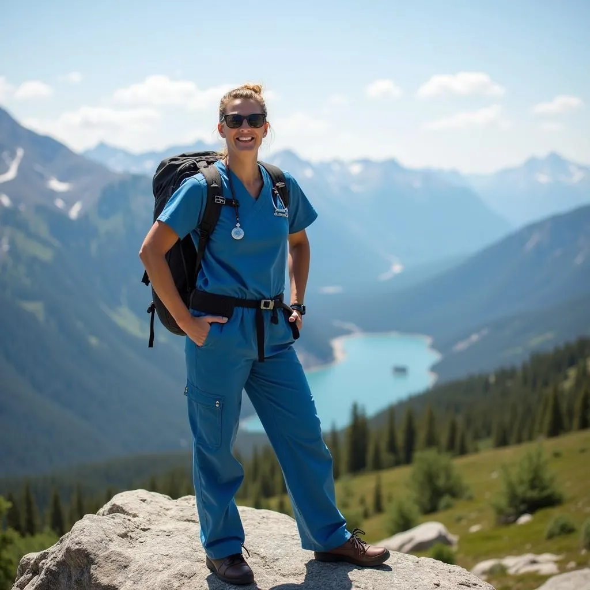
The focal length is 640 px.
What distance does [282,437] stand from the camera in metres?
6.88

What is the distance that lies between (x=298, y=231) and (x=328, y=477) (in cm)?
282

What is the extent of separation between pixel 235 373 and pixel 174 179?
2.09m

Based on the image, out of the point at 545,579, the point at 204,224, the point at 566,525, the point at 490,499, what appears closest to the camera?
the point at 204,224

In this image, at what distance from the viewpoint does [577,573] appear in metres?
14.3

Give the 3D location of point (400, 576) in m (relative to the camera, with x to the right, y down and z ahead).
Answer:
(1.14, 3.05, 6.90)

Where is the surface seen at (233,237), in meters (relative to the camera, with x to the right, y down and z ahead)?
(-0.60, -0.56, 6.27)

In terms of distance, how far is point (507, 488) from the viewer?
42.5m

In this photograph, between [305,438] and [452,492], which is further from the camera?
[452,492]

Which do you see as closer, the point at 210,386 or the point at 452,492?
the point at 210,386

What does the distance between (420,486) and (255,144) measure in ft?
209

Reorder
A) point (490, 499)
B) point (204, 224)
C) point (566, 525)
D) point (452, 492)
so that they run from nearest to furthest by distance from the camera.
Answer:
1. point (204, 224)
2. point (566, 525)
3. point (490, 499)
4. point (452, 492)

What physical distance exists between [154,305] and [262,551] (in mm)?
3276

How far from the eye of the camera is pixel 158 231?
607cm

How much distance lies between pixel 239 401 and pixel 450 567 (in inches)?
129

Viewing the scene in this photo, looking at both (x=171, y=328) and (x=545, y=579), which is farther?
(x=545, y=579)

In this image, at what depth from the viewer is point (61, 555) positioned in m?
7.31

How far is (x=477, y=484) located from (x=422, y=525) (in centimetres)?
3653

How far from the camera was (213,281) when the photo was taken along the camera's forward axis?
6.38 metres

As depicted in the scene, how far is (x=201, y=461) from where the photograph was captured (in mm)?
6707

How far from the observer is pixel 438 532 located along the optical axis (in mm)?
36438

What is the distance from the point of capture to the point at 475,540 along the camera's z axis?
3856 cm

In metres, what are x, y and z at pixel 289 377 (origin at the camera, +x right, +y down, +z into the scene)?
(-0.06, 0.87, 6.73)
